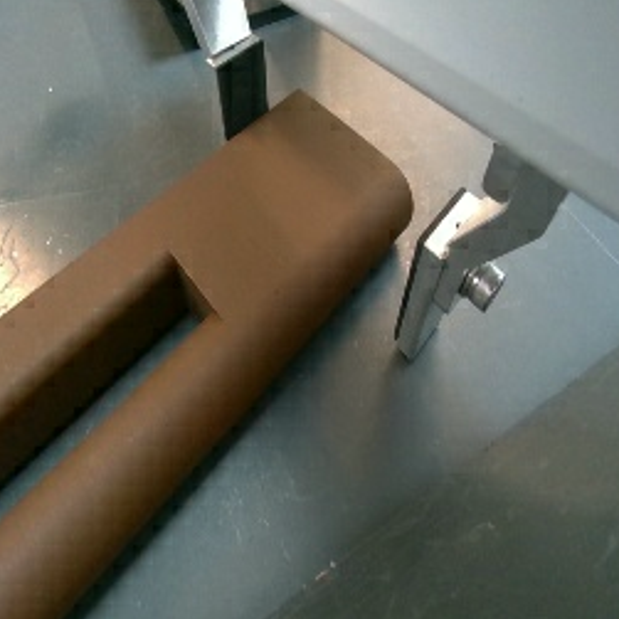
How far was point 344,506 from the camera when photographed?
0.363 feet

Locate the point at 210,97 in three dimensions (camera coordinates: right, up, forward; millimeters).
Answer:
(-50, 80, 193)

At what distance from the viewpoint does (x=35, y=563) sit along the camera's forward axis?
3.34 inches

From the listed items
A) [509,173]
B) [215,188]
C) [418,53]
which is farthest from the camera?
[215,188]

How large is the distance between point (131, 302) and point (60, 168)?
0.091 meters

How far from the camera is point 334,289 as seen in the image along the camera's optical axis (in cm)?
12.2

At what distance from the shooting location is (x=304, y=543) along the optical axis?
0.106 metres

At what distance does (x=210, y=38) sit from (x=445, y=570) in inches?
5.65

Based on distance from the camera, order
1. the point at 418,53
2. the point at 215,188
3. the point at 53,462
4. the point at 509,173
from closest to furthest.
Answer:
1. the point at 418,53
2. the point at 509,173
3. the point at 53,462
4. the point at 215,188

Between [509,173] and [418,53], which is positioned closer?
[418,53]

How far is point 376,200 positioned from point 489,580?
8.8 centimetres

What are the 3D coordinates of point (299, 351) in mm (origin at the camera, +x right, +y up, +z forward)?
(-3, -11, 132)

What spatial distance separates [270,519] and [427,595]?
4.6cm

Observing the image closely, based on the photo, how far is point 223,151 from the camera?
147 millimetres

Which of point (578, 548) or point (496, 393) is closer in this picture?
point (578, 548)

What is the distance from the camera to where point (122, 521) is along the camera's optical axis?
0.094 metres

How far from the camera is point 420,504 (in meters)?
0.104

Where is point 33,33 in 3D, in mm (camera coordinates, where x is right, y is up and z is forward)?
(-159, 119, 216)

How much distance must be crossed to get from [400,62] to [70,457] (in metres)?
0.103

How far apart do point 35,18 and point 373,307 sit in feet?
0.789

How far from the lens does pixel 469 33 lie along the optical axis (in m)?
0.066

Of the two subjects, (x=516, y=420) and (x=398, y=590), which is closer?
(x=398, y=590)

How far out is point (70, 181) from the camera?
0.544 feet
